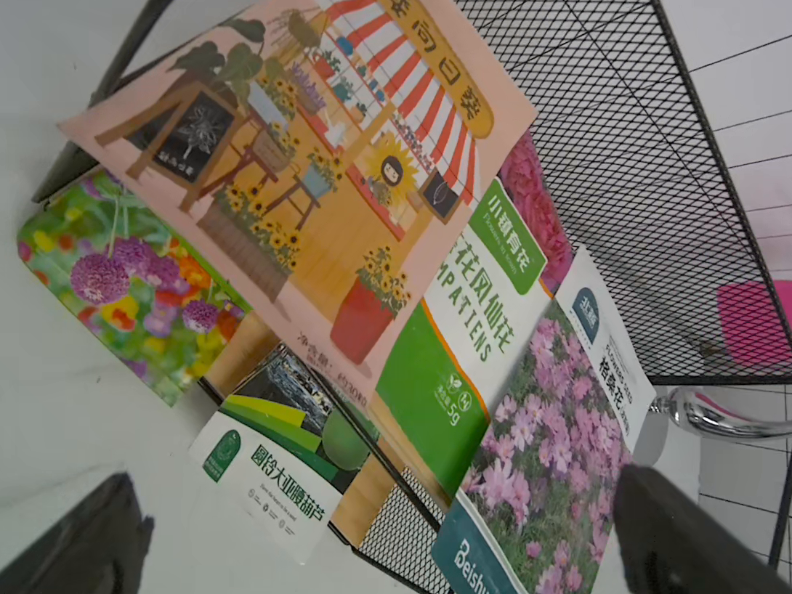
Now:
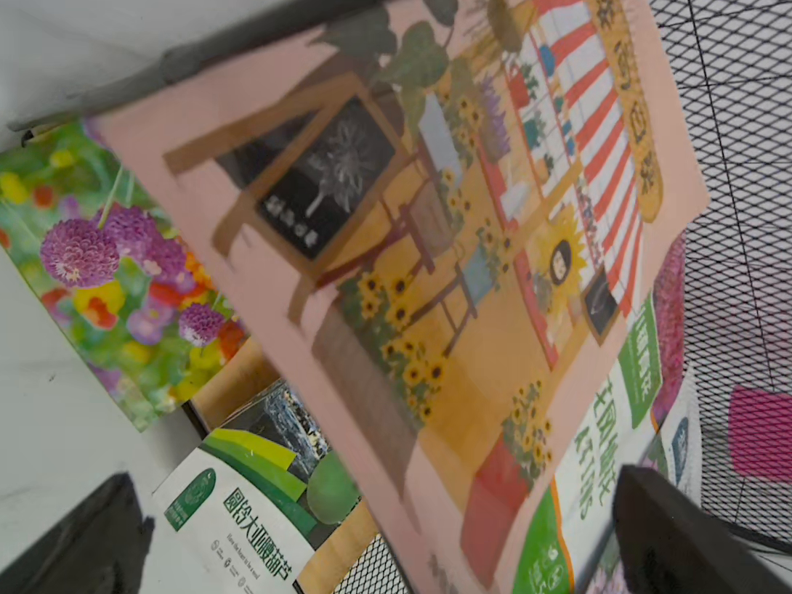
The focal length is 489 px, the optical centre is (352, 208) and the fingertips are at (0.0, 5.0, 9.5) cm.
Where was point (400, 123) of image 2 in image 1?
[235, 101]
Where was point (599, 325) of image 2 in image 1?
[443, 211]
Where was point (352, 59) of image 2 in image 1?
[195, 73]
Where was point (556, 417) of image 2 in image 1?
[411, 271]
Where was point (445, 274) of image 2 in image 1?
[287, 182]
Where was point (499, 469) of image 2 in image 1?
[362, 301]
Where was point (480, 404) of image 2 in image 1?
[335, 259]
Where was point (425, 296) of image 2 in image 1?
[274, 195]
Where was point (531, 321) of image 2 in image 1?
[372, 209]
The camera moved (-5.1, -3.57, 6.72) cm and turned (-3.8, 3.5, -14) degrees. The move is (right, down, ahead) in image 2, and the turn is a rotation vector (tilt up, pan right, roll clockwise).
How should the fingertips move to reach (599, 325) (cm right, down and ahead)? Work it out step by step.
Same point in image 1: (443, 211)
Lens distortion: small
Without the rotation = (443, 211) rotated by (3.8, -3.5, 14) degrees = (413, 197)
Parallax in x = 413 - 599 = -186 px
Pixels from centre = 413 - 352 = 61 px
Depth = (focal length * move right - pixels from centre * move ahead) / parallax = (489 * (-5.1) - 61 * 6.72) / (-186) = (-2493.9 - 409.92) / (-186) = -2903.82 / (-186) = 15.6 cm
Right of the camera ≈ 7.9 cm
Down from the camera ≈ 3.5 cm
Offset = (right, down, depth) - fingertips = (7.9, 3.5, 15.6) - (0.0, 5.0, 9.5) = (7.9, -1.5, 6.1) cm
Between the fingers? no
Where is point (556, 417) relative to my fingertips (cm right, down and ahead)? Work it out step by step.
Same point in image 1: (411, 271)
Lens distortion: small
Without the rotation = (411, 271) rotated by (3.8, -3.5, 14) degrees = (368, 247)
Parallax in x = 368 - 556 = -188 px
Pixels from centre = 368 - 352 = 16 px
Depth = (focal length * move right - pixels from centre * move ahead) / parallax = (489 * (-5.1) - 16 * 6.72) / (-188) = (-2493.9 - 107.52) / (-188) = -2601.42 / (-188) = 13.8 cm
Right of the camera ≈ 5.8 cm
Down from the camera ≈ 5.5 cm
Offset = (right, down, depth) - fingertips = (5.8, 5.5, 13.8) - (0.0, 5.0, 9.5) = (5.8, 0.5, 4.3) cm
Between the fingers? no
